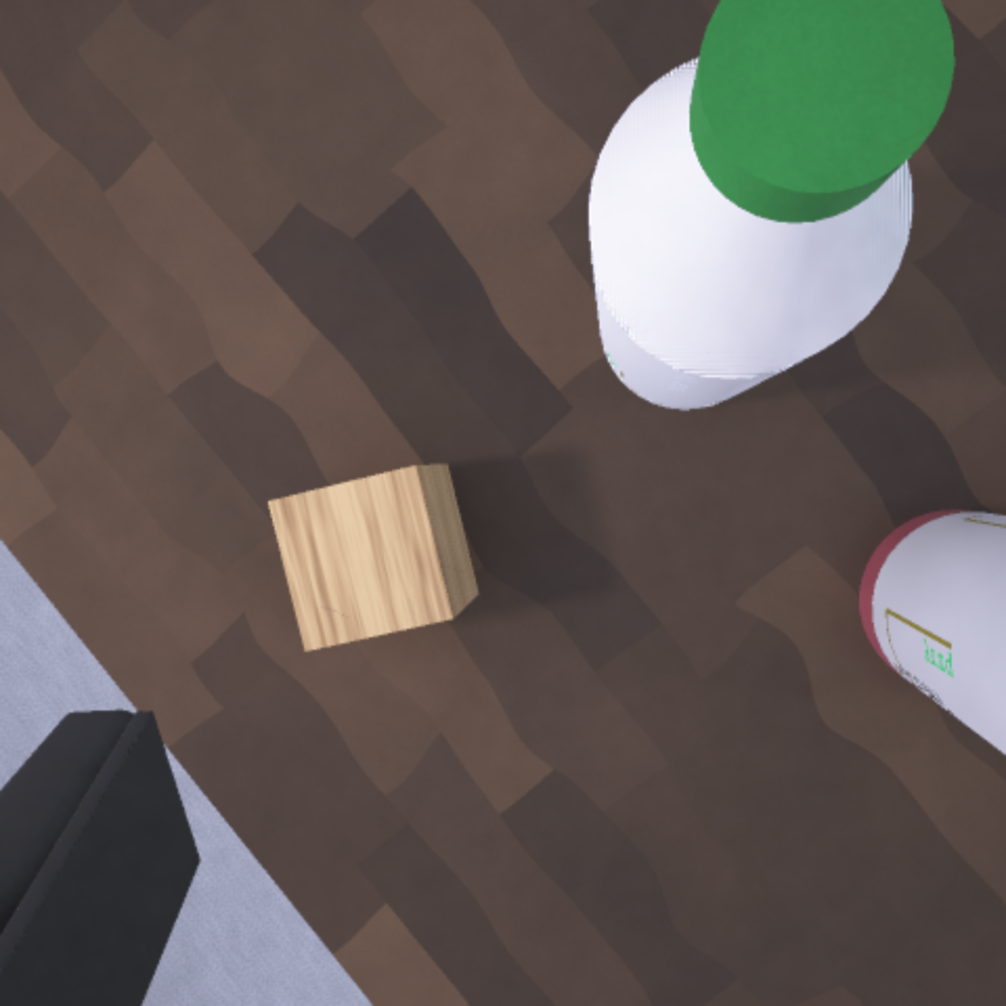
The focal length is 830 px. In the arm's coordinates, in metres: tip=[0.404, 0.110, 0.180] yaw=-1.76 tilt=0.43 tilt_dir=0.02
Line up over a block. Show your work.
Block: at (374, 556)
Going straight down, the gripper lands at: (624, 540)
Offset right in the image ~ -0.078 m
Offset up in the image ~ 0.003 m
Image right, in the arm's axes = (cos(yaw), sin(yaw)) = (cos(-1.76), sin(-1.76)) = (-0.188, -0.982)
Image up, in the arm's axes = (-sin(yaw), cos(yaw)) = (0.982, -0.188)
Move = offset right * image right + offset up * image up = -0.078 * (-0.188, -0.982) + 0.003 * (0.982, -0.188) = (0.018, 0.076) m
Target = tip + move = (0.404, 0.110) + (0.018, 0.076) = (0.422, 0.186) m
Distance to move = sqrt(0.018**2 + 0.076**2) = 0.078 m
Lined up before moving (within 0.02 m)? 0.078 >= 0.02, so no
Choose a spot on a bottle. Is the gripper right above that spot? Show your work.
Bottle: at (778, 154)
Going straight down, the gripper lands at: (624, 540)
Offset right in the image ~ 0.019 m
Offset up in the image ~ 0.066 m
Image right, in the arm's axes = (cos(yaw), sin(yaw)) = (cos(-1.76), sin(-1.76)) = (-0.188, -0.982)
Image up, in the arm's axes = (-sin(yaw), cos(yaw)) = (0.982, -0.188)
Move = offset right * image right + offset up * image up = 0.019 * (-0.188, -0.982) + 0.066 * (0.982, -0.188) = (0.061, -0.031) m
Target = tip + move = (0.404, 0.110) + (0.061, -0.031) = (0.465, 0.079) m
Distance to move = sqrt(0.061**2 + (-0.031)**2) = 0.068 m
Lined up (within 0.02 m)? 0.068 >= 0.02, so no
